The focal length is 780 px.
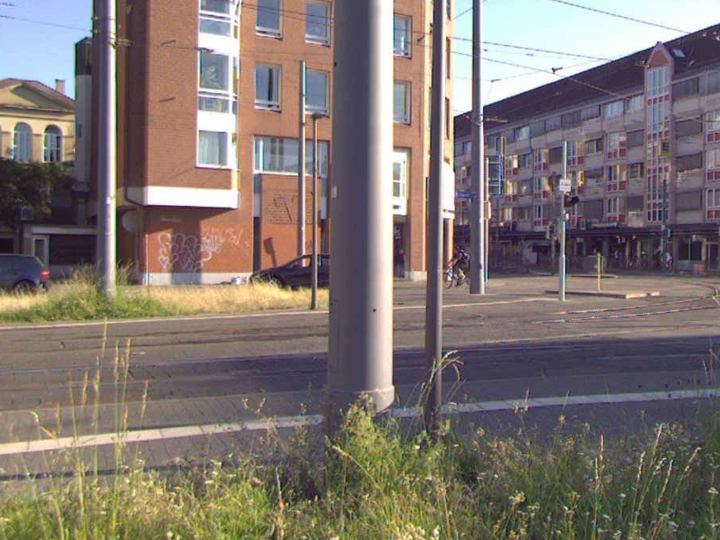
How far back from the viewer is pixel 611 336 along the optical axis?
1217 centimetres

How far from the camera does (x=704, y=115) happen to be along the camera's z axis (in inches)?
2395

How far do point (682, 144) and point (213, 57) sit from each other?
4372cm

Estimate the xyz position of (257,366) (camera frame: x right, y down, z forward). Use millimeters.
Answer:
(-1179, 1085, 9410)

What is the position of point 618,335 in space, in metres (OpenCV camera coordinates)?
(4.13, 1.01, 12.19)

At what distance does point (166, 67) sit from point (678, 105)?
1833 inches

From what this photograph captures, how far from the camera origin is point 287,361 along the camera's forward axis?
9.59 m

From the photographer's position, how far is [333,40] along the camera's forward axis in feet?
14.7

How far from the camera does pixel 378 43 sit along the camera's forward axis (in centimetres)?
451

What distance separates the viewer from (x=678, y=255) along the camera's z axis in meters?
64.7

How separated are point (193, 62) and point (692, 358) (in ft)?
94.4

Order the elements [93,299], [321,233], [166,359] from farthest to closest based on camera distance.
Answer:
[93,299] → [166,359] → [321,233]

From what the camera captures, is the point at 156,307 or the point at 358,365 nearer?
the point at 358,365

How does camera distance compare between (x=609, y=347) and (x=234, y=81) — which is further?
(x=234, y=81)

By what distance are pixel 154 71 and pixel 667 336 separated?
26.6 m

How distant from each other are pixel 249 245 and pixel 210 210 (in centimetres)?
235

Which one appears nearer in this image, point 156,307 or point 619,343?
point 619,343

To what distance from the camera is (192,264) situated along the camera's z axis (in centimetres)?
3531

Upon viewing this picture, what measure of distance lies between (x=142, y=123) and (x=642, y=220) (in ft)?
159

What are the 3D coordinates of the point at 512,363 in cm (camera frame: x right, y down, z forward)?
(183, 107, 925)

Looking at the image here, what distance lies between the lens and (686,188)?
6316 cm

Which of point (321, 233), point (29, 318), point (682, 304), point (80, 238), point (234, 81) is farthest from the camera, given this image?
point (80, 238)

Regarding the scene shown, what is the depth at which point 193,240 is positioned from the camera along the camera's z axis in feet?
116
